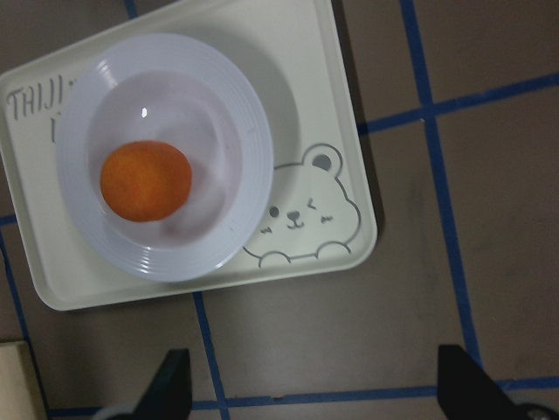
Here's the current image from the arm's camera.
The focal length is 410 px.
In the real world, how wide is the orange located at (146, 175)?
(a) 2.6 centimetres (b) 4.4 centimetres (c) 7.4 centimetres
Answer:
c
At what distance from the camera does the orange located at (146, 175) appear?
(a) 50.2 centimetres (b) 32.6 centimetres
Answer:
b
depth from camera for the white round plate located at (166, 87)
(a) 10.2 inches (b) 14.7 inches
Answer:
b
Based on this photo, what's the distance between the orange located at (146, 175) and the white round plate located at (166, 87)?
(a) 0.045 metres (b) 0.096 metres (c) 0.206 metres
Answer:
b
